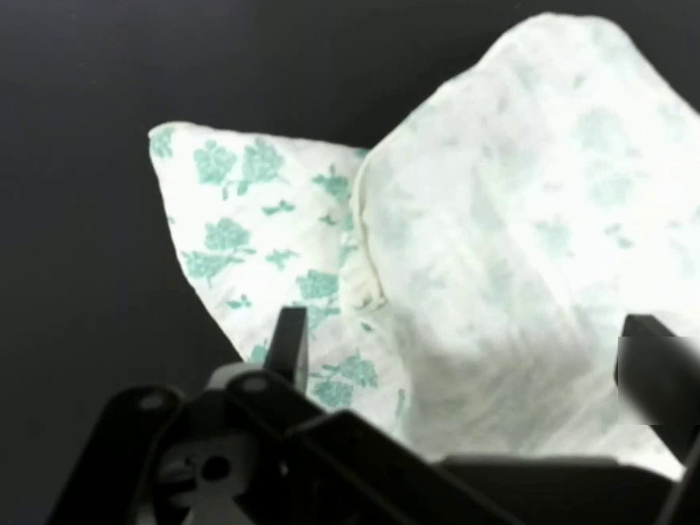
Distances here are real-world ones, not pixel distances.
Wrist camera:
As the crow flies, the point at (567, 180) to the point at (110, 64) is 14 centimeters.
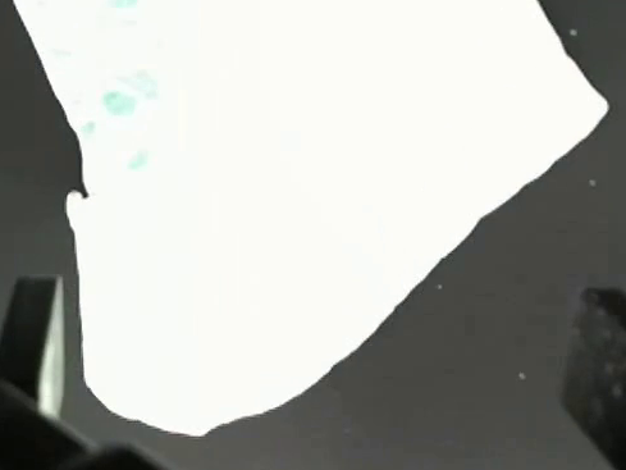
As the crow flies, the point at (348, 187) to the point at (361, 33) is 6 centimeters.
